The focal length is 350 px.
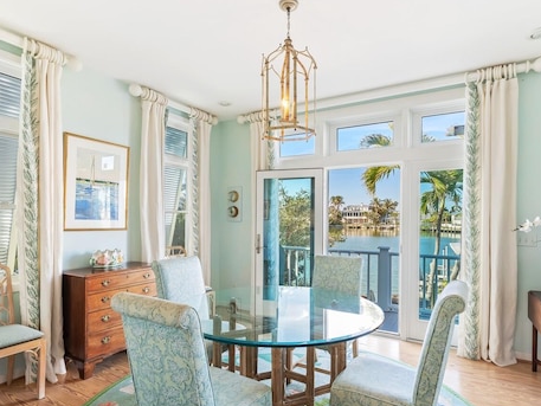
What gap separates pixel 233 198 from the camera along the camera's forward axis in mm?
4866

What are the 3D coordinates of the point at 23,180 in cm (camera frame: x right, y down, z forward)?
(-193, -17, 274)

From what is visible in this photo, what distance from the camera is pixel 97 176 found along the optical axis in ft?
11.1

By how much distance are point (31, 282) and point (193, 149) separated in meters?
2.34

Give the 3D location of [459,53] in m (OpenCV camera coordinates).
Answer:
(1.60, -1.25, 2.96)

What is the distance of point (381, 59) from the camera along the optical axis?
3.09m

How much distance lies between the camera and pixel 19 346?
92.8 inches

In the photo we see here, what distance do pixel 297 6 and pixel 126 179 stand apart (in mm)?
2385

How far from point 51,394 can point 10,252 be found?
118 centimetres

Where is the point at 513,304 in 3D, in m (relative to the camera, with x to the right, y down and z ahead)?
(2.18, 0.92, 3.03)

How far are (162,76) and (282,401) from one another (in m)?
3.07

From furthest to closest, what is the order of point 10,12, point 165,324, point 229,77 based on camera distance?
point 229,77
point 10,12
point 165,324

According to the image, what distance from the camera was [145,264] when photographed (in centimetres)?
345

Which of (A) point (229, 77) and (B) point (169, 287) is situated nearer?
(B) point (169, 287)

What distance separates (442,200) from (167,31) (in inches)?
120

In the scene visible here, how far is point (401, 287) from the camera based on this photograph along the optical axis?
3688 mm

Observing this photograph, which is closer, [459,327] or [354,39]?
[354,39]

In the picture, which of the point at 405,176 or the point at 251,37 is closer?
the point at 251,37

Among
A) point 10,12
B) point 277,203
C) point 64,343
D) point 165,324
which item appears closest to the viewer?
point 165,324

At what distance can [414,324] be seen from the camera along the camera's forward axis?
144 inches

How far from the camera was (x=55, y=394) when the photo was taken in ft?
8.28

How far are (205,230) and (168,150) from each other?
1.09 m

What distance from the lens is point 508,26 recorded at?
2.53 m
